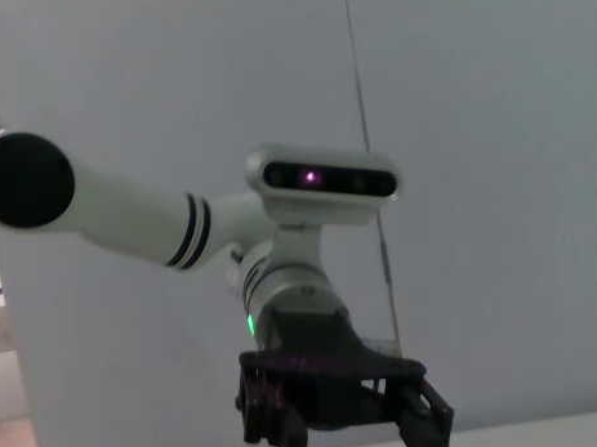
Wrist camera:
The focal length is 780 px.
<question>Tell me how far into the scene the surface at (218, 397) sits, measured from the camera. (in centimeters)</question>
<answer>80</answer>
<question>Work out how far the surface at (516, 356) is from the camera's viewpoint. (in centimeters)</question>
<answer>81</answer>
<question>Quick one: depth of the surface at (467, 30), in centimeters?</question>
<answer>78</answer>
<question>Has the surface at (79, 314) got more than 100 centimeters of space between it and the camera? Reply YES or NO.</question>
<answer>NO</answer>
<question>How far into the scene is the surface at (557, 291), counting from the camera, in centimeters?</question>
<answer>80</answer>
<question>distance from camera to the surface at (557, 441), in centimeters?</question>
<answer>75</answer>
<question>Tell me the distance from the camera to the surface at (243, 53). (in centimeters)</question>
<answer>78</answer>
